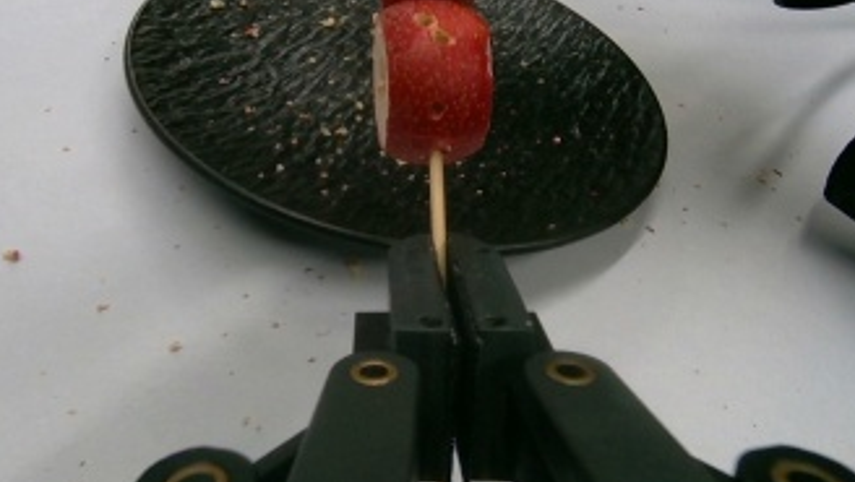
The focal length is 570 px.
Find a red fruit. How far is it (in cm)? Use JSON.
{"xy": [431, 37], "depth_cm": 9.4}
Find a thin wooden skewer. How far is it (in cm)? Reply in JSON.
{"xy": [439, 178], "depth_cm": 9.9}
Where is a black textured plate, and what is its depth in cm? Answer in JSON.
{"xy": [251, 37], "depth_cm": 23.4}
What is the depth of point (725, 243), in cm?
21.5
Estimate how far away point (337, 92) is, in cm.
22.2
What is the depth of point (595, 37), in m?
0.264
